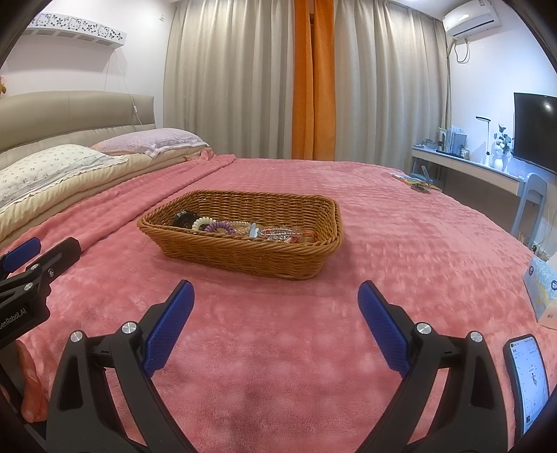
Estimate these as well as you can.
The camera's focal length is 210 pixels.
please estimate depth for the spot at pixel (x=347, y=212)
Measure in cm.
47.4

If I drew a straight line from the spot at pixel (x=278, y=53) to the spot at pixel (x=347, y=212), how long would it be? Measure in cm.
197.7

Any idea how far the spot at pixel (x=302, y=269) is from the spot at pixel (x=106, y=238)? Measure in cm.
38.9

I'm trying to figure out if the spot at pixel (x=280, y=254) or the spot at pixel (x=106, y=238) is closer to the camera. Which?
spot at pixel (x=280, y=254)

How far is the spot at pixel (x=147, y=122) from where the picture was taken? Measure in cm.
136.4

Straight-line distance, the spot at pixel (x=197, y=178) to the spot at pixel (x=147, y=122)? Measure in cm.
115.2

How far back from the lens is the spot at pixel (x=197, y=178)? Measure in cm.
79.2

how much further back is the spot at pixel (x=278, y=53) compared to the spot at pixel (x=302, y=269)
Measure in cm.
132.8

